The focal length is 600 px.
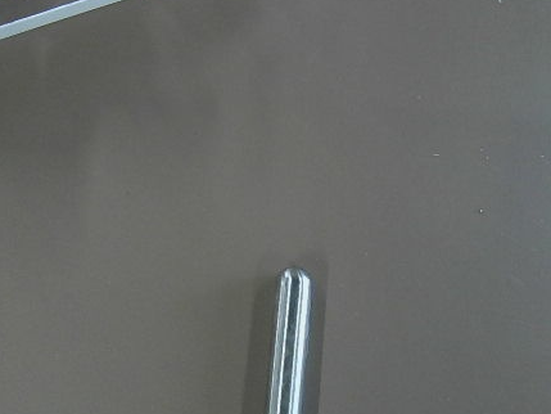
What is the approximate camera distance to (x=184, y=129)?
41.3 centimetres

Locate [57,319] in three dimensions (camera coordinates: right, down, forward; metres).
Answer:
(-0.145, 0.075, 0.397)

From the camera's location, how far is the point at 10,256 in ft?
1.32

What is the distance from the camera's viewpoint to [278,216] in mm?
408

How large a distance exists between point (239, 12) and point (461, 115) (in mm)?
172

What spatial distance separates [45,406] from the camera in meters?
0.39

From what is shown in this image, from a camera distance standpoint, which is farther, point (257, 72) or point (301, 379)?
point (257, 72)

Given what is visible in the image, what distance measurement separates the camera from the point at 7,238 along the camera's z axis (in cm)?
40.2

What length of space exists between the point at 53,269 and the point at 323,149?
199mm

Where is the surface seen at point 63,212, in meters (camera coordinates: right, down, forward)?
(-0.143, 0.004, 0.405)

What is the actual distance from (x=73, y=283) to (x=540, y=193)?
0.32 metres

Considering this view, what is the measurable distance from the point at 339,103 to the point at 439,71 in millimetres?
75

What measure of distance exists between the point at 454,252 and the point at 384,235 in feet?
0.16

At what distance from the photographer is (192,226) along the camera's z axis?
40.6cm

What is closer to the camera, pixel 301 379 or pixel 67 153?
pixel 301 379

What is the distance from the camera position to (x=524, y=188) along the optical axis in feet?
1.35

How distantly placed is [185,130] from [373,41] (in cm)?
14.6

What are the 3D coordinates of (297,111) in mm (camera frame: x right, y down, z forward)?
(15, -66, 416)

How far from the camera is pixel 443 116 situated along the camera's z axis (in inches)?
16.44

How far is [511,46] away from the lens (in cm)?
42.4
